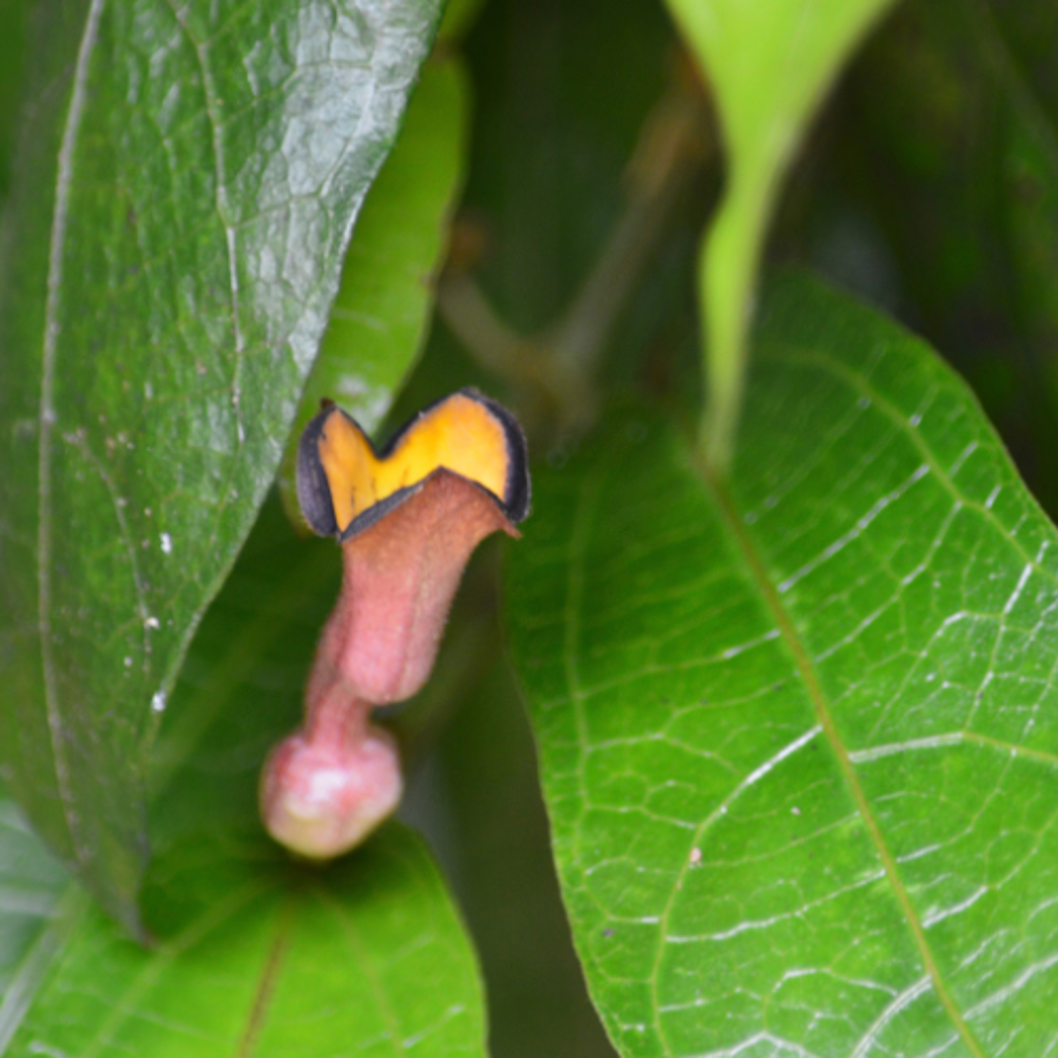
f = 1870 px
3D distance between the curved flower tube located at (384, 597) and the spot at (13, 667)	3.6 cm
3D distance between the spot at (855, 329) and the bulbous flower base located at (329, 792)	6.4 cm
3D distance between the spot at (661, 189) and the spot at (756, 79)	5.8 cm
camera range to the spot at (855, 329)	17.2 cm
distance camera to the curved flower tube	14.6 cm
